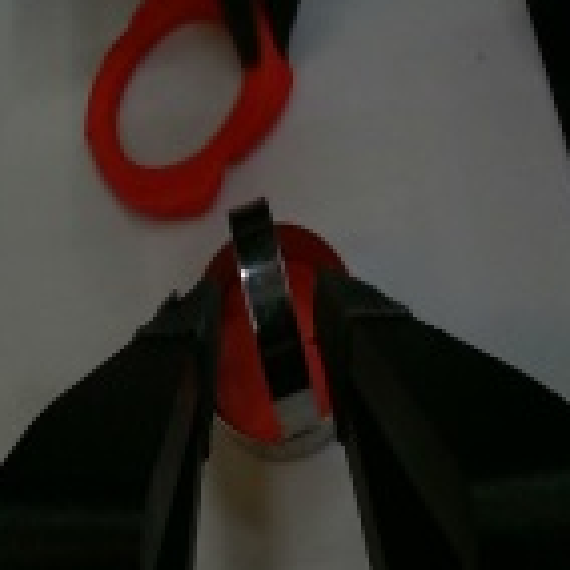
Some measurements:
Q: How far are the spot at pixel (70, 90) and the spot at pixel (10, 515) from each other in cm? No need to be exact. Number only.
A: 18
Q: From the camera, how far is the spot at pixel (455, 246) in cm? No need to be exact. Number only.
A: 20
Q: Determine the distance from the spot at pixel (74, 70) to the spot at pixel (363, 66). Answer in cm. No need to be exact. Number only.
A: 11
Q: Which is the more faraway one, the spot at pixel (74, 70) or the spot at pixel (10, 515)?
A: spot at pixel (74, 70)
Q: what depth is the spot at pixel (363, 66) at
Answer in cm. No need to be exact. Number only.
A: 22
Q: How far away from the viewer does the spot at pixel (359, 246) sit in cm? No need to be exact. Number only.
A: 20
